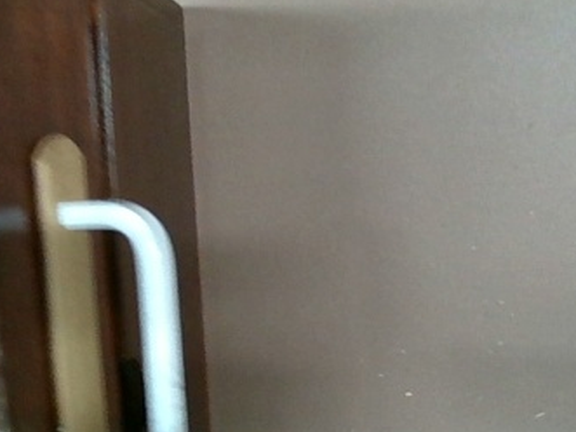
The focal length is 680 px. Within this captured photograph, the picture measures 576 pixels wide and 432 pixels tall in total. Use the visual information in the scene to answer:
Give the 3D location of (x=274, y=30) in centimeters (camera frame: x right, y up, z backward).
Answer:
(-0.7, 9.3, -34.3)

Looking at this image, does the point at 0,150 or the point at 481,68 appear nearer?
the point at 0,150

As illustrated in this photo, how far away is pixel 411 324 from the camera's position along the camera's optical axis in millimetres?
343

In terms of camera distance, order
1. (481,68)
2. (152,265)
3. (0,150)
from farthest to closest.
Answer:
(481,68)
(152,265)
(0,150)

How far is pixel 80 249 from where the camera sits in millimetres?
207

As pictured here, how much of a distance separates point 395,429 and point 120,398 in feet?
0.547

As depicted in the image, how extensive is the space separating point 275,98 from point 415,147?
0.243 feet

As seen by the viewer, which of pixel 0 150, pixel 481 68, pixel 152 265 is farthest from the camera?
pixel 481 68

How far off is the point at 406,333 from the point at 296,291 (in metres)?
0.060

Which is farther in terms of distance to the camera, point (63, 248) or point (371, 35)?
point (371, 35)

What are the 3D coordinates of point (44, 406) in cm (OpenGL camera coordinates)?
(-7.0, -5.5, -18.9)

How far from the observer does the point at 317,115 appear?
34.3 centimetres

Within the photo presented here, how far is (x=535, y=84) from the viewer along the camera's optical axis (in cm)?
32.5

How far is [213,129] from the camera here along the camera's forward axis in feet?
1.154

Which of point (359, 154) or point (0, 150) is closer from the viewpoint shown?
point (0, 150)

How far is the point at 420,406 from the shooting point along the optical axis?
346mm

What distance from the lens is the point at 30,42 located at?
19.1 cm

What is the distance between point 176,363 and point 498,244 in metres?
0.192

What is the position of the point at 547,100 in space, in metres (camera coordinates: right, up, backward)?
(0.122, 0.054, -0.325)

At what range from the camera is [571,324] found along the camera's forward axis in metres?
0.331

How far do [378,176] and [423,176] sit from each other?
0.072 feet

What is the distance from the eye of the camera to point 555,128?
0.325 meters

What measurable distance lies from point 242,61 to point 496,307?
17.7 cm
